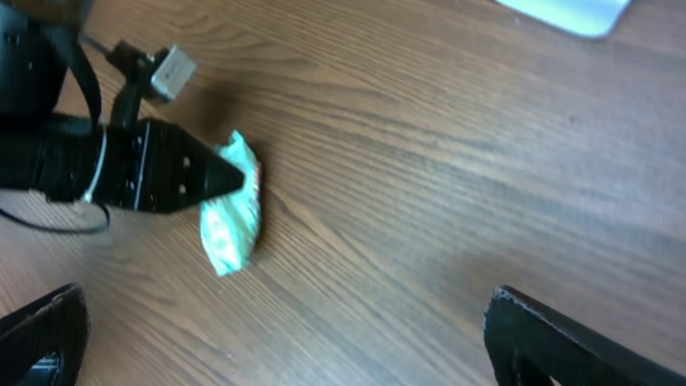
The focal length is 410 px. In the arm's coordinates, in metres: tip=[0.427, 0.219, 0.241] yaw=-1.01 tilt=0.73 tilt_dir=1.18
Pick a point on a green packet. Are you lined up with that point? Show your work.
Green packet: at (230, 213)
Spot straight below the gripper: (436, 243)
Gap right in the picture ~ -0.167 m
Gap up in the picture ~ 0.022 m
Picture right, in the arm's axes = (cos(yaw), sin(yaw)) = (cos(-1.01), sin(-1.01)) = (0.532, -0.847)
Picture up, in the arm's axes = (-sin(yaw), cos(yaw)) = (0.847, 0.532)
Move = gap right * picture right + gap up * picture up = -0.167 * (0.532, -0.847) + 0.022 * (0.847, 0.532) = (-0.070, 0.153) m
Target = tip + move = (0.427, 0.219) + (-0.070, 0.153) = (0.357, 0.372) m
Distance to move = sqrt((-0.070)**2 + 0.153**2) = 0.168 m
Lined up (within 0.02 m)? 0.168 >= 0.02, so no
